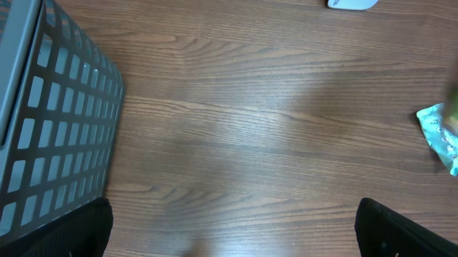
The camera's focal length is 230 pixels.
- the grey plastic lattice basket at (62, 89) relative to gripper: 0.167 metres to the left, 0.007 metres up, 0.153 metres forward
